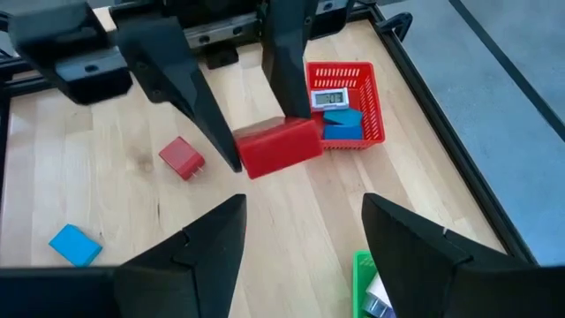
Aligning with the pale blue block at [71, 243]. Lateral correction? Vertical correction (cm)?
left 30.8cm, down 20.1cm
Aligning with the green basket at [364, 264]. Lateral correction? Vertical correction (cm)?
right 10.0cm, down 21.4cm
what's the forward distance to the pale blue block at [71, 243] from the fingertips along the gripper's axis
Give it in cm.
approx. 23.8cm
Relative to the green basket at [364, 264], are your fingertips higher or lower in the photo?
higher
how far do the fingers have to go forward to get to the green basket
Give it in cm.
approx. 21.3cm
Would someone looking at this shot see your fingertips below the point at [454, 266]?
no
